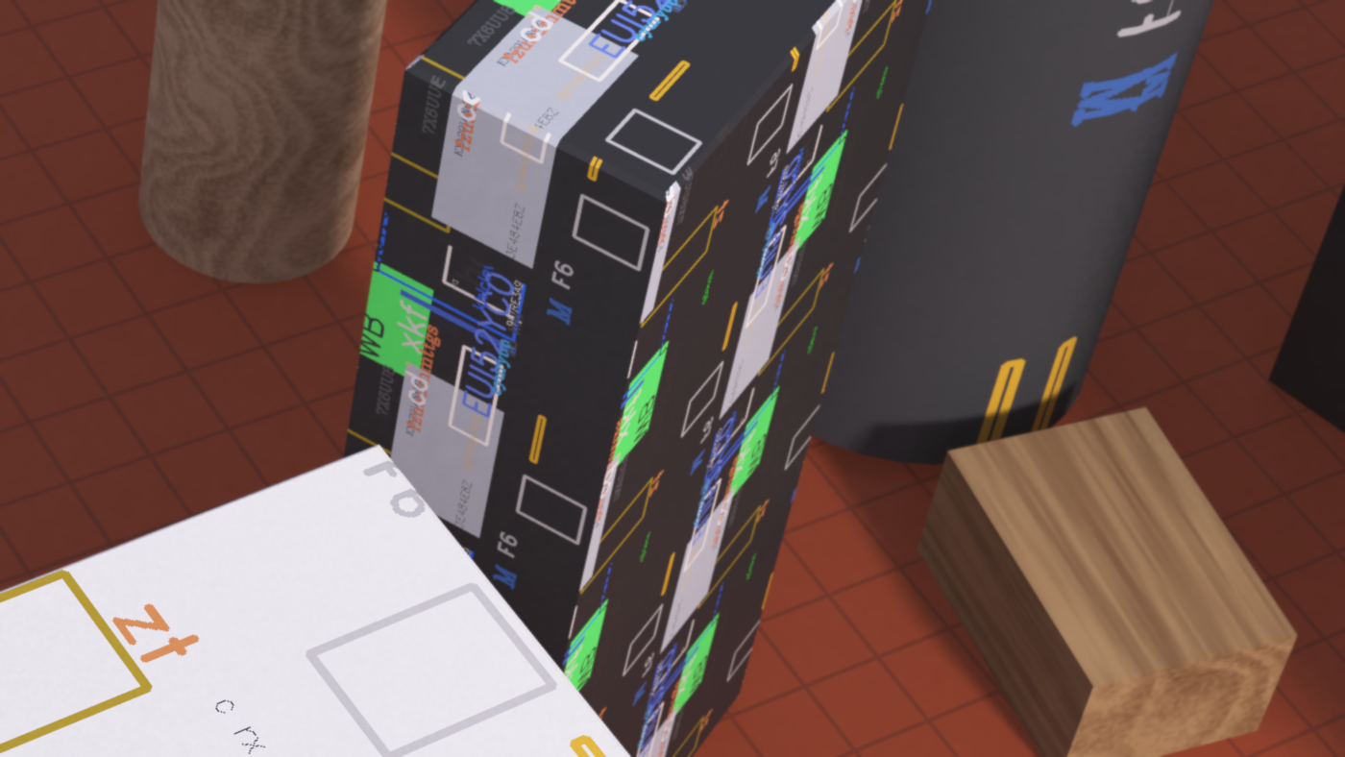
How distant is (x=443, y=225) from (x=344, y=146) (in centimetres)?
20.0

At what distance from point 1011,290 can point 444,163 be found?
0.20m

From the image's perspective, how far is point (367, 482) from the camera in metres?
0.41

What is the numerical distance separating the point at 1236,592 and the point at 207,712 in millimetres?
319

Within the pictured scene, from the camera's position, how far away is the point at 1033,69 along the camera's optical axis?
0.65 metres

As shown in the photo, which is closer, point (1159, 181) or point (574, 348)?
point (574, 348)

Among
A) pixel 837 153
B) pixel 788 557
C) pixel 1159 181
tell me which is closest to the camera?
pixel 837 153

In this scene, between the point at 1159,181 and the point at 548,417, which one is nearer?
the point at 548,417

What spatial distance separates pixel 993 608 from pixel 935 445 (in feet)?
0.12

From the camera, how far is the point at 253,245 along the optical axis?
71.8cm

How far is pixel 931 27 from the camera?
2.117 feet

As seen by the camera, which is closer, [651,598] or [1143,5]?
[651,598]

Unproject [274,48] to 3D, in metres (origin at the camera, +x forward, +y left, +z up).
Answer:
(0.685, 0.067, 0.056)

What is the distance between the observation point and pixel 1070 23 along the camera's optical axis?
0.64 m

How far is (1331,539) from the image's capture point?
725 mm

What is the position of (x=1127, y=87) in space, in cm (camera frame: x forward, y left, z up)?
(65.7, -7.4, 4.7)

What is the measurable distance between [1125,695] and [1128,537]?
3.1 centimetres

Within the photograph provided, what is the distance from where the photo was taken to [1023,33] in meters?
0.64

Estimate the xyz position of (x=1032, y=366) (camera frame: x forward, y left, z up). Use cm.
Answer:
(70.2, -6.3, 0.2)

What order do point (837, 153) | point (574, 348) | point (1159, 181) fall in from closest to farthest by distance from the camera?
point (574, 348) → point (837, 153) → point (1159, 181)

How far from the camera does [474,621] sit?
1.324 ft

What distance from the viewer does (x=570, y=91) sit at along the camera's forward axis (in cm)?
50.2

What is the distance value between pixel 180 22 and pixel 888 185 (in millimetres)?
125
